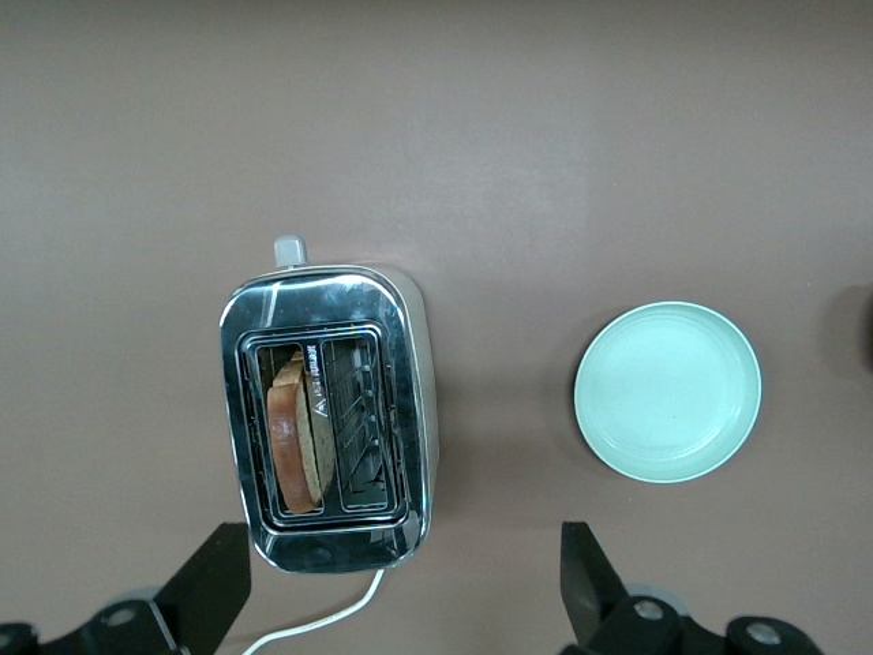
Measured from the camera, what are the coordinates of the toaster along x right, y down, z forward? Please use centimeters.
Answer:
[-8.9, 0.8, 41.0]
